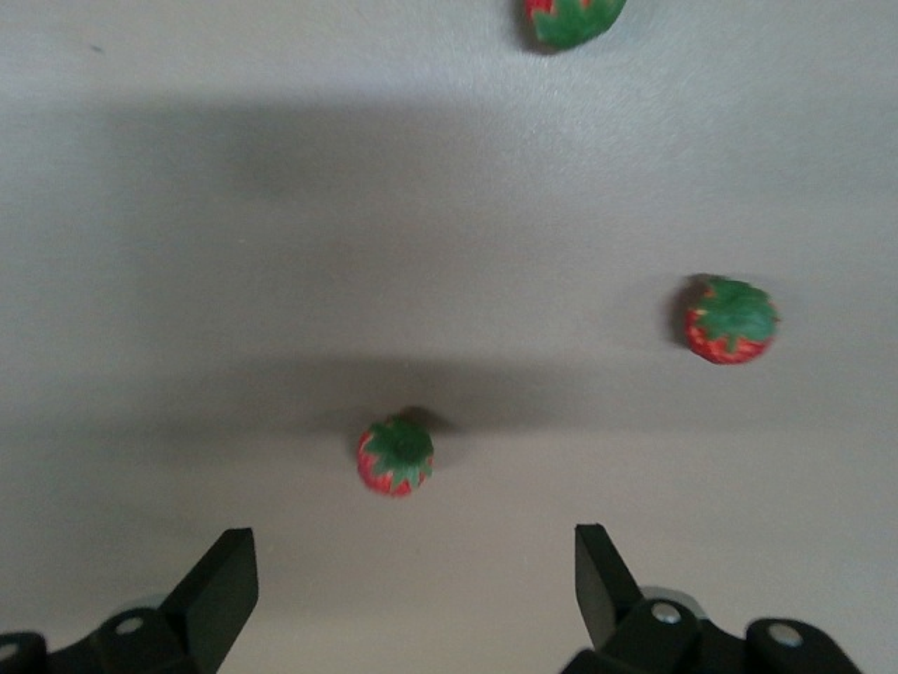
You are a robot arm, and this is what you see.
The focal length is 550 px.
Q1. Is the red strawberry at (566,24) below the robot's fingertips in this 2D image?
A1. No

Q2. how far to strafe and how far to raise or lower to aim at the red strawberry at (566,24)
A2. 1.8 inches right, then 6.1 inches up

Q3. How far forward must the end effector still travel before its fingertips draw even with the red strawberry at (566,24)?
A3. Around 0.7 inches

